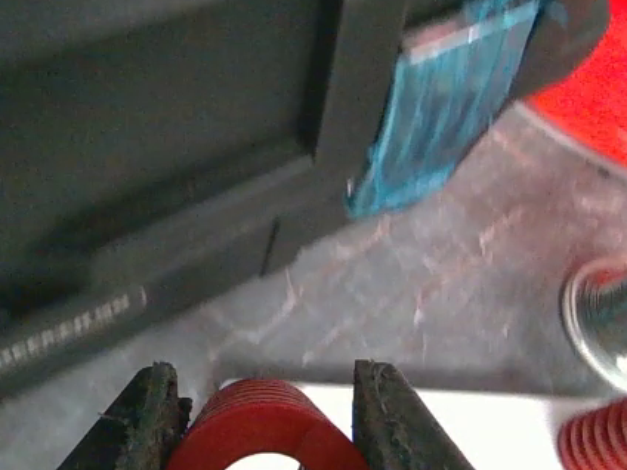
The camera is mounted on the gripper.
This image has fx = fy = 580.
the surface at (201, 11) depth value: 97 mm
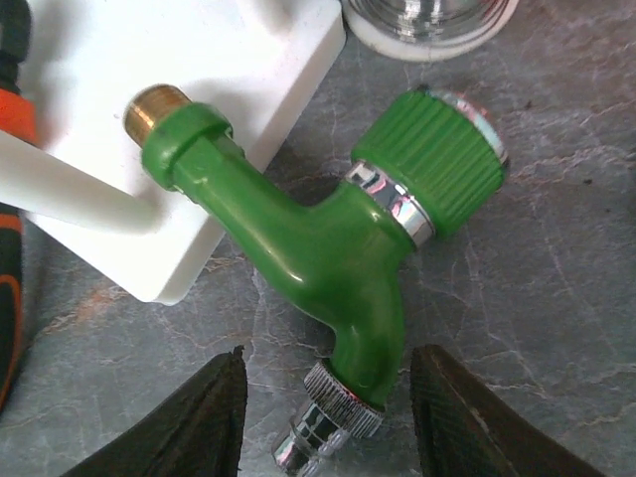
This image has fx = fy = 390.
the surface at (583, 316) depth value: 111 mm
